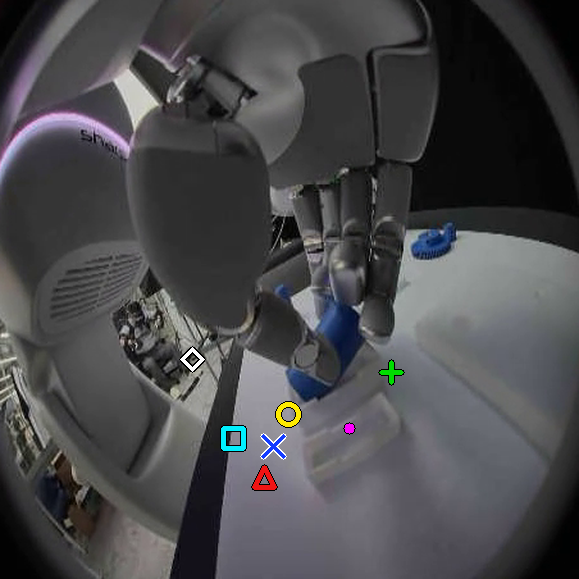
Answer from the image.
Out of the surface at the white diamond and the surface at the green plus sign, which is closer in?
the surface at the green plus sign

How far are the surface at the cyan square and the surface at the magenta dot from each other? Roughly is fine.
9 cm

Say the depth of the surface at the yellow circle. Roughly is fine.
12 cm

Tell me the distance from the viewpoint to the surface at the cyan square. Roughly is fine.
12 cm

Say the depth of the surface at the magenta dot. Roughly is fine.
8 cm

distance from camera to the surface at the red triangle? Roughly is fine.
8 cm

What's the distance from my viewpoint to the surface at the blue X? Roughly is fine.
10 cm

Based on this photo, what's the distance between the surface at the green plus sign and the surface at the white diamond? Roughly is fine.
283 cm

